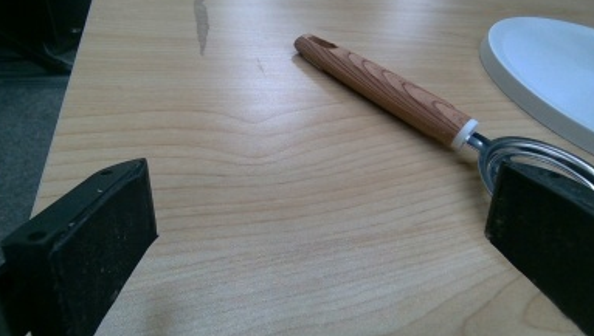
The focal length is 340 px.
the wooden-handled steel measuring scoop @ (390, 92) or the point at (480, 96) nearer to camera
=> The wooden-handled steel measuring scoop @ (390, 92)
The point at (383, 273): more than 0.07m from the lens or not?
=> Yes
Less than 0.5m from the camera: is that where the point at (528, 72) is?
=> Yes
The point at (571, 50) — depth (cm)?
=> 28.9cm
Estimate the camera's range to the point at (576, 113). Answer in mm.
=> 217mm
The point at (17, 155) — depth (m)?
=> 0.897m
